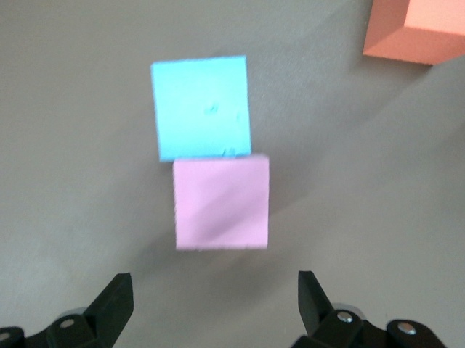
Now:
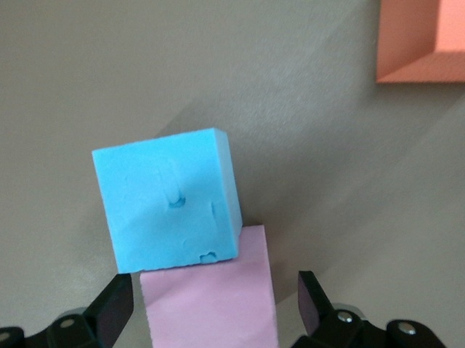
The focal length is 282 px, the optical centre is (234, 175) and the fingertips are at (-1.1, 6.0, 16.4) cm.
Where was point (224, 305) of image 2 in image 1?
[234, 189]
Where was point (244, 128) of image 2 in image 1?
[258, 75]
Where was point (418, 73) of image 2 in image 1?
[393, 48]
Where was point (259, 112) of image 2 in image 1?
[272, 64]
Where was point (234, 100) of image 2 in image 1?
[253, 51]
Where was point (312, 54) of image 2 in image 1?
[318, 24]
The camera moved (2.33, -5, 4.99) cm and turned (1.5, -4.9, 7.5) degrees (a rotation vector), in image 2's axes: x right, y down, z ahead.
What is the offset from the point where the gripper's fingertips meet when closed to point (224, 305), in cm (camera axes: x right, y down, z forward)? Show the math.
In image 1: (234, 189)
Lens distortion: small
Corrected for the turn = (234, 189) rotated by (-1.5, 4.9, -7.5) degrees = (260, 195)
Disparity in y = 195 - 305 = -110 px
Pixels from centre = 195 - 175 = 20 px
Depth = (focal length · move down - pixels from centre · move ahead) / disparity = (282 · (-5) - 20 · 4.99) / (-110) = (-1410 - 99.8) / (-110) = -1509.8 / (-110) = 13.7 cm
Right of the camera = (x - centre x) · depth / focal length = (224 - 234) · 13.7 / 282 = -0.5 cm
Down from the camera = (y - centre y) · depth / focal length = (305 - 175) · 13.7 / 282 = 6.3 cm
From the fingertips = (right, down, depth) - fingertips = (-0.5, 6.3, 13.7) - (-1.1, 6.0, 16.4) = (0.6, 0.3, -2.7) cm
Between the fingers? maybe
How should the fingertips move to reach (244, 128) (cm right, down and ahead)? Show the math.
In image 1: (258, 75)
Lens distortion: small
Corrected for the turn = (258, 75) rotated by (-1.5, 4.9, -7.5) degrees = (269, 79)
Disparity in y = 79 - 128 = -49 px
Pixels from centre = 79 - 175 = -96 px
Depth = (focal length · move down - pixels from centre · move ahead) / disparity = (282 · (-5) - (-96) · 4.99) / (-49) = (-1410 - (-479.04)) / (-49) = -930.96 / (-49) = 19.0 cm
Right of the camera = (x - centre x) · depth / focal length = (244 - 234) · 19.0 / 282 = 0.7 cm
Down from the camera = (y - centre y) · depth / focal length = (128 - 175) · 19.0 / 282 = -3.2 cm
From the fingertips = (right, down, depth) - fingertips = (0.7, -3.2, 19.0) - (-1.1, 6.0, 16.4) = (1.8, -9.2, 2.6) cm
Between the fingers? no
